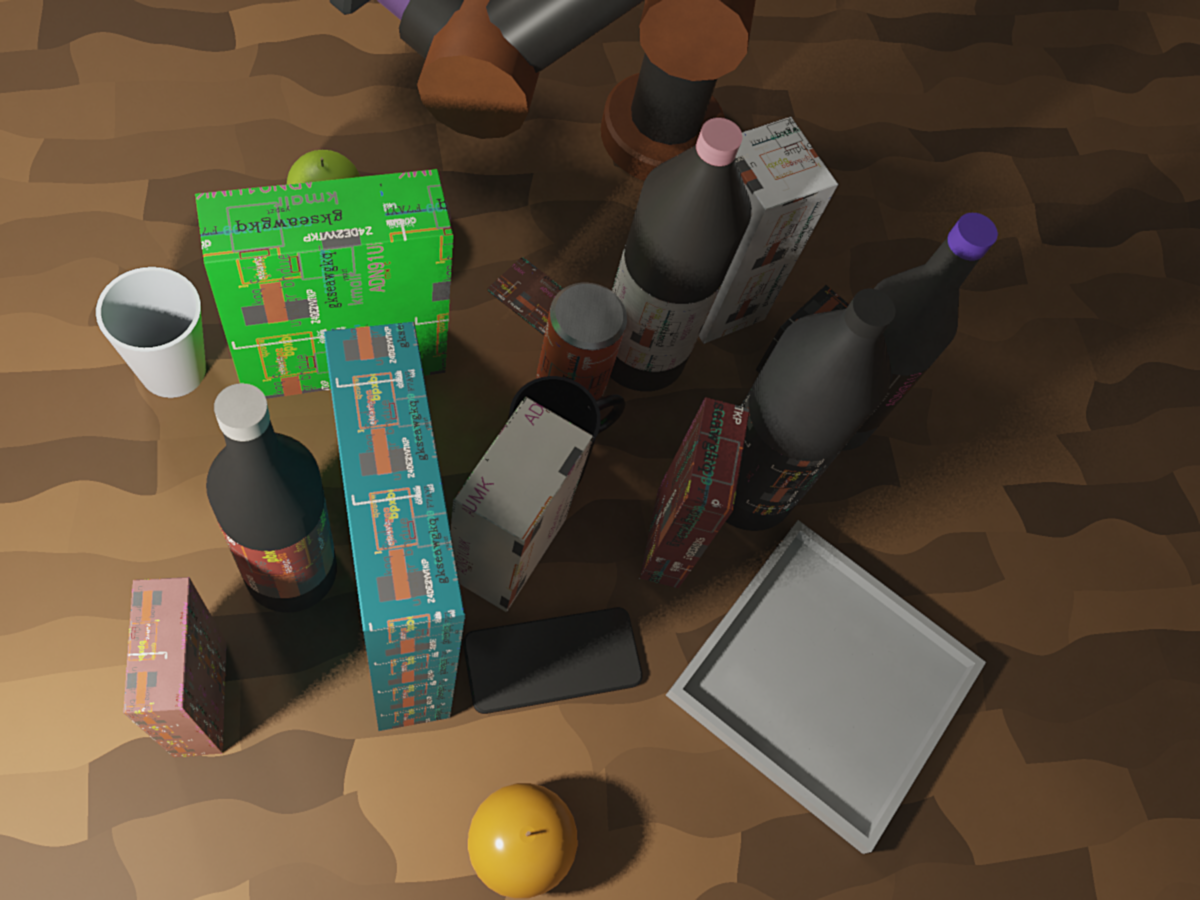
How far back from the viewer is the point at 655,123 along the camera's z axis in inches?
43.99

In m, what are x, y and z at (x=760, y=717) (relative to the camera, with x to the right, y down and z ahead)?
(0.135, 0.225, 0.936)

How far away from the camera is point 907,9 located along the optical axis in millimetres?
1328

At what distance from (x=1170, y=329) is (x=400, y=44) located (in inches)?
34.43

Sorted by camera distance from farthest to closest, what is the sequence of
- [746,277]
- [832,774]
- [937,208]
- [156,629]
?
[937,208] > [746,277] > [832,774] > [156,629]

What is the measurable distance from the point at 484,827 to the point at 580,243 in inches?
22.60

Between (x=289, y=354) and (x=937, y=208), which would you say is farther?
(x=937, y=208)

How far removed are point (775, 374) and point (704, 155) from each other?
6.54 inches

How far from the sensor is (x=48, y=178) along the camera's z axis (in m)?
1.053

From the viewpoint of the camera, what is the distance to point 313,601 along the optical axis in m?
0.913

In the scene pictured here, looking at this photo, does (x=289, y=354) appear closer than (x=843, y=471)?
Yes

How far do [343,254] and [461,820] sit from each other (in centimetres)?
44.4

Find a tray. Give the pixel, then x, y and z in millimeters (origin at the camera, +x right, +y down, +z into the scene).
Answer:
(828, 685), at (197, 203, 956)

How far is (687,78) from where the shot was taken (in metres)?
1.033

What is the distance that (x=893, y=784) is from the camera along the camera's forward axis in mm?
929

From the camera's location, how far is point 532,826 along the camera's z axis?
2.633 ft

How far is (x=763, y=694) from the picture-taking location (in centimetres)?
94.4

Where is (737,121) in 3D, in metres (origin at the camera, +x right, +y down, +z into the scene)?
(0.150, -0.358, 1.213)
